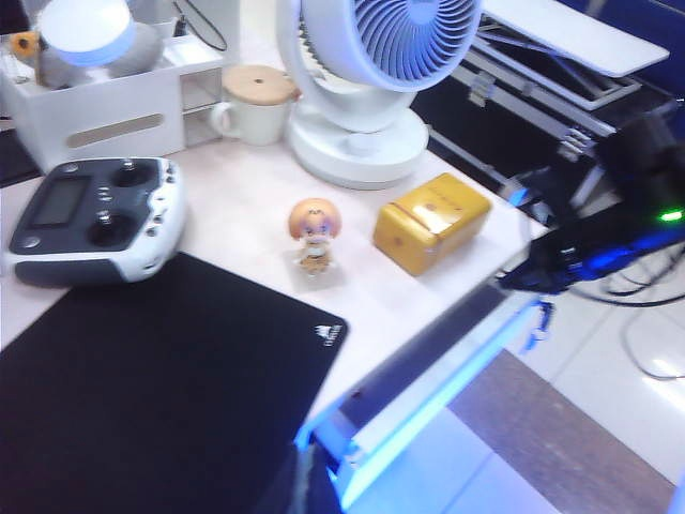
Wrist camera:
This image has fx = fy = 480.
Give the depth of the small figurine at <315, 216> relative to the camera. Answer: 49.1 cm
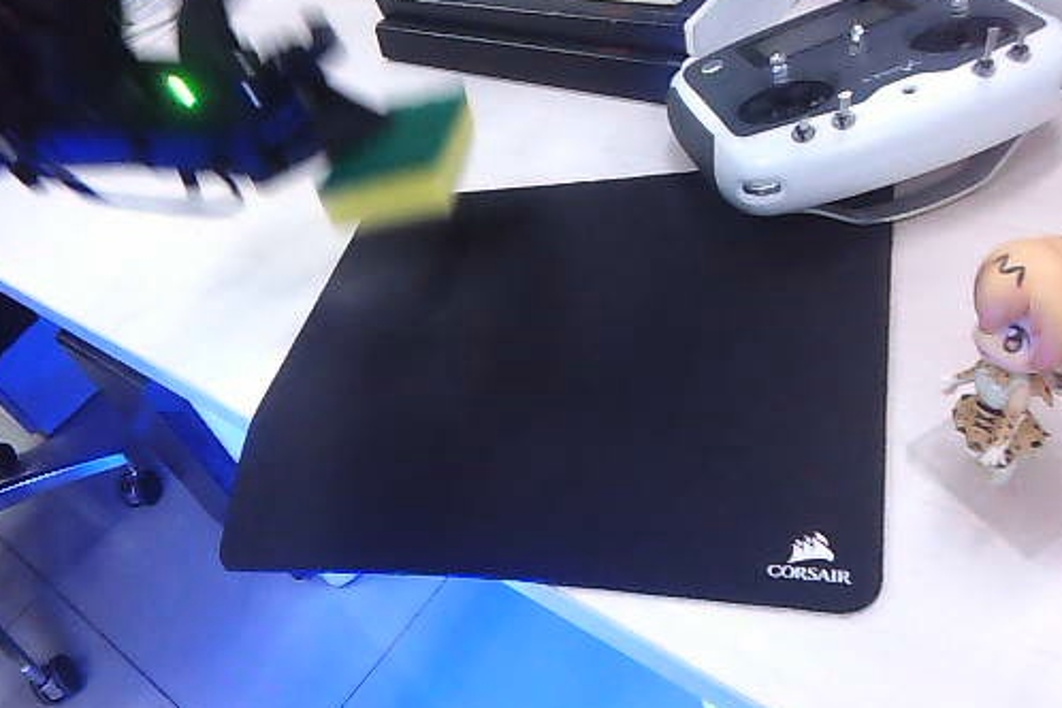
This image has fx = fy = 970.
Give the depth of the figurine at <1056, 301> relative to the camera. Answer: 30.2 cm
